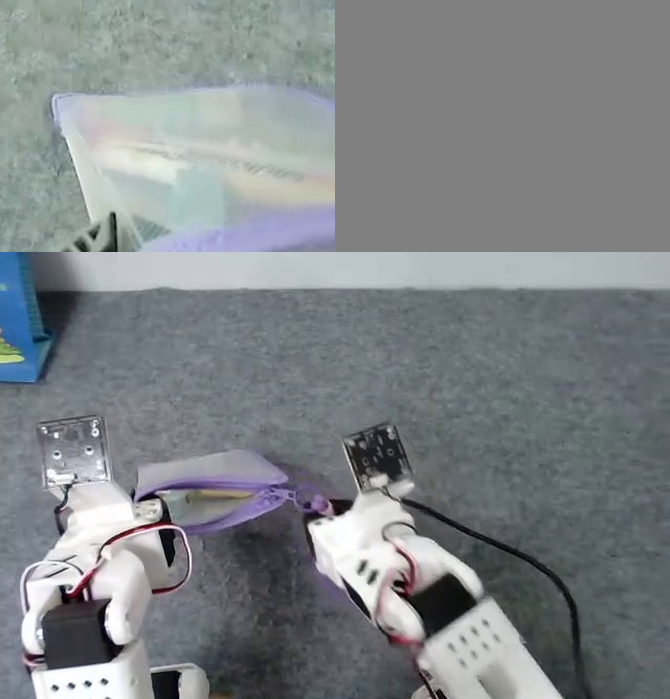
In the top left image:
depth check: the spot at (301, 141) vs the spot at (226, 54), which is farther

spot at (226, 54)

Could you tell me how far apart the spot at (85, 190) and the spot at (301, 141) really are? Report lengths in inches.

4

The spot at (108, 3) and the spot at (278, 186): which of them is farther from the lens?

spot at (108, 3)

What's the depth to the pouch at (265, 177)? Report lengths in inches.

10

